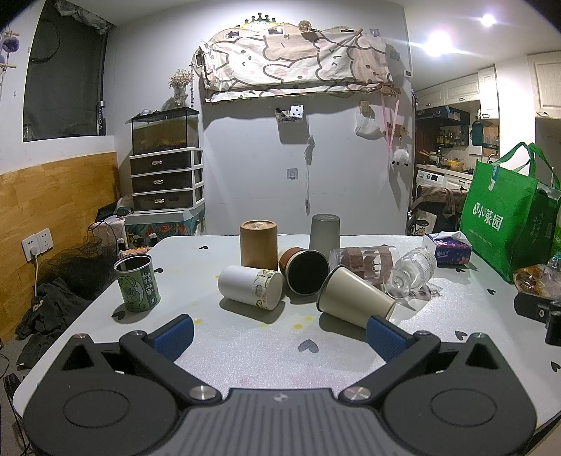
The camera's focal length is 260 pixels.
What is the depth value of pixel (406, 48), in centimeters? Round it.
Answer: 94
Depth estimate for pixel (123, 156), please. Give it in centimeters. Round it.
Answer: 119
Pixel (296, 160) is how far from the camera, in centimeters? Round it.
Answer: 123
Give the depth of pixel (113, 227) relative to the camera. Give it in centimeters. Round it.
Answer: 102
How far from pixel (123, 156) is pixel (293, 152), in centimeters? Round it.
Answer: 94
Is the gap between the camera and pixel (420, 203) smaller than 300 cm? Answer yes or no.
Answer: Yes.
